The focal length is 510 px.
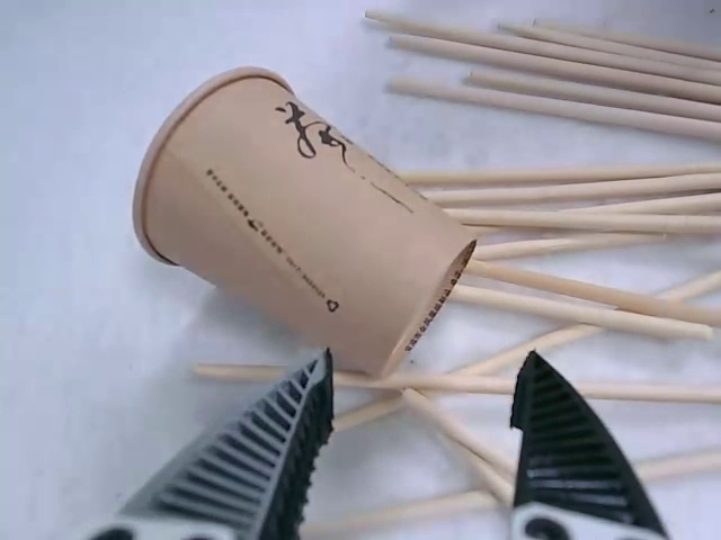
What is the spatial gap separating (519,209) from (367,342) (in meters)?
0.085

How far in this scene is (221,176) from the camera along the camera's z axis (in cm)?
12.5

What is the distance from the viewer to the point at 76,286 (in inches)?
8.09

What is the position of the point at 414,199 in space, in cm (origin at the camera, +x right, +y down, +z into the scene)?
(1.6, -1.6, 12.7)

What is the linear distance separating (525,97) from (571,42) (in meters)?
0.027

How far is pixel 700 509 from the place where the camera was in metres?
0.138

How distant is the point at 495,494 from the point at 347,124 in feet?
0.459

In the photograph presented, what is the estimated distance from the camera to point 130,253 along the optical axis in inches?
8.08

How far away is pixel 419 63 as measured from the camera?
0.205m

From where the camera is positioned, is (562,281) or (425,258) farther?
(562,281)

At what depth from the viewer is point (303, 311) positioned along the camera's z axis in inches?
4.93

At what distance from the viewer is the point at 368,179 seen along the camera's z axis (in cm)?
12.6

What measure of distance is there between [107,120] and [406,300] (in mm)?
184

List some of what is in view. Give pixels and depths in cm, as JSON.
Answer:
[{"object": "tan paper cup", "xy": [304, 214], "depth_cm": 12.1}]

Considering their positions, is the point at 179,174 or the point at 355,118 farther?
the point at 355,118

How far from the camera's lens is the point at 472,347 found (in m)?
0.164

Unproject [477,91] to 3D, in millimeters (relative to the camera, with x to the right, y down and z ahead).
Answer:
(48, -65, 193)
